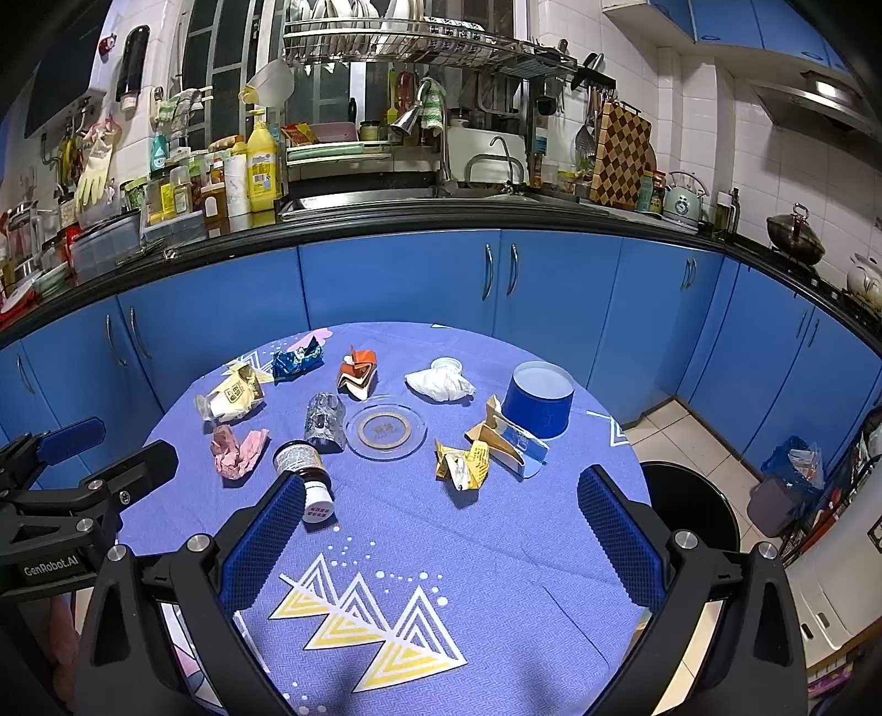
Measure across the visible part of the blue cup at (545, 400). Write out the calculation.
Physical span ≈ 7.0 cm
Endpoints: (508, 388), (570, 409)
Apparent span = √((570 - 508)² + (409 - 388)²) = 65 px
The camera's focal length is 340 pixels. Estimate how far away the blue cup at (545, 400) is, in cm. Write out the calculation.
Depth = focal length · physical span / apparent span = 340 · 7.0 / 65 = 36.6 cm
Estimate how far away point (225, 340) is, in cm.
52.0
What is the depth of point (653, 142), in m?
1.15
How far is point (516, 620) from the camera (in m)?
0.19
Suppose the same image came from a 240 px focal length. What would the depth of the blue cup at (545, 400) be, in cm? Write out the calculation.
Depth = focal length · physical span / apparent span = 240 · 7.0 / 65 = 25.8 cm
